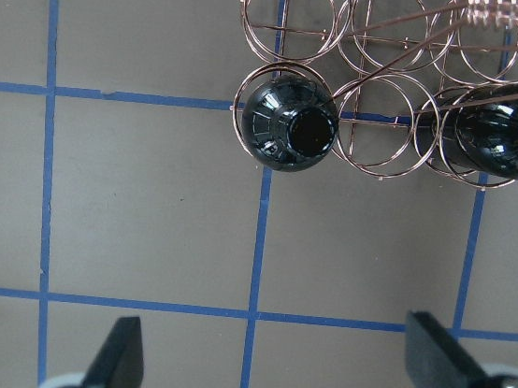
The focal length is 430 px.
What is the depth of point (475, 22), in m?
0.158
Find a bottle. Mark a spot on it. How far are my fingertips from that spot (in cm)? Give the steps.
Where the fingertips would meet: at (271, 323), depth ≈ 16.0 cm
Bottle: at (289, 125), depth ≈ 22.0 cm
Forward = object depth − fingertip depth = 22.0 − 16.0 = 6.0 cm
Right of the fingertips ≈ 1.3 cm
Down from the fingertips ≈ -7.8 cm
Straight-line distance = √(forward² + right² + down²) = √(6.0² + 1.3² + (-7.8)²) = 9.9 cm
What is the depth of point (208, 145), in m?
0.478
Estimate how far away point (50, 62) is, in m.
0.467
